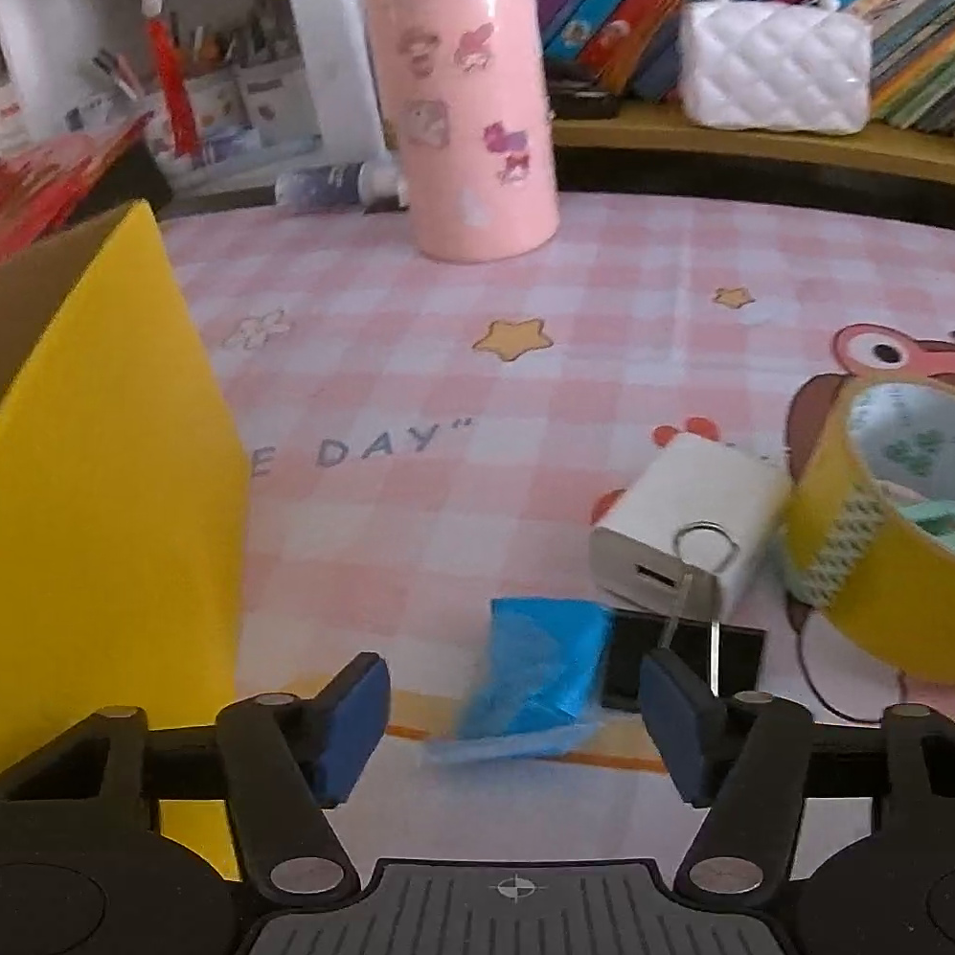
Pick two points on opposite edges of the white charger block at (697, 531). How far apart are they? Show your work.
True span ≈ 4.5 cm
Opposite edges: (618, 500), (763, 557)
Span in pixels = sqrt((763 - 618)^2 + (557 - 500)^2) = 156 px
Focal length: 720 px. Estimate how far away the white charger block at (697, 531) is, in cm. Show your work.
Distance from the camera = focal length * true span / span in pixels = 720 * 4.5 / 156 = 20.8 cm
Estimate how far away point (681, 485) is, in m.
0.209
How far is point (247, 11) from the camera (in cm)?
62.8
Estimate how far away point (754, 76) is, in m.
0.376
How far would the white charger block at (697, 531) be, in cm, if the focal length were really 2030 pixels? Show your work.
Distance from the camera = focal length * true span / span in pixels = 2030 * 4.5 / 156 = 58.6 cm
